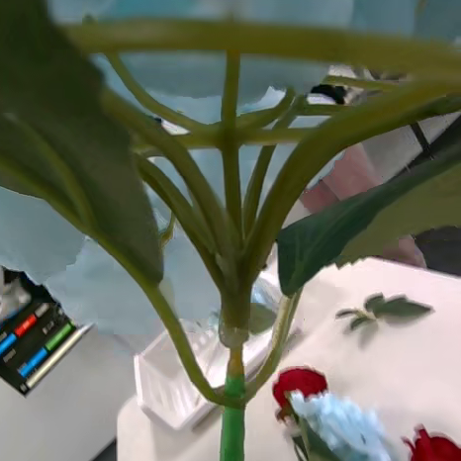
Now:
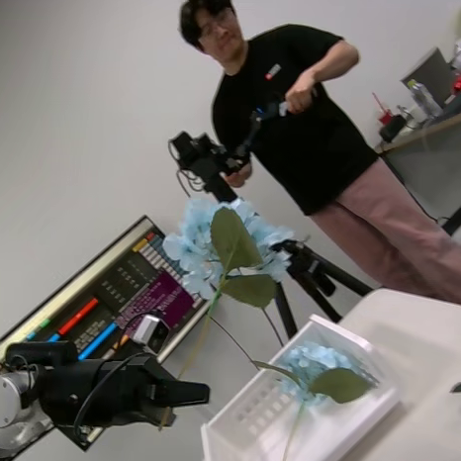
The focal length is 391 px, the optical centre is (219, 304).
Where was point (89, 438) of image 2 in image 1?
[28, 384]
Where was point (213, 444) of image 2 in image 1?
[143, 371]
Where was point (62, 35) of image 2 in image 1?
out of view
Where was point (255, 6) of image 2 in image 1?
out of view
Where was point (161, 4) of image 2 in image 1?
out of view
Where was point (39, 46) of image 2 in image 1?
out of view
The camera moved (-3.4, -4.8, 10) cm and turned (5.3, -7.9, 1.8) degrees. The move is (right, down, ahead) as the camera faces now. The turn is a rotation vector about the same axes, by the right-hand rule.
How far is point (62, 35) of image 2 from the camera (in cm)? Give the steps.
Match in image 1: out of view, so can't triangulate
Depth ~ 201.1 cm
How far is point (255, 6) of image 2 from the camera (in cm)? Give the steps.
Match in image 1: out of view, so can't triangulate
Depth ~ 207.8 cm
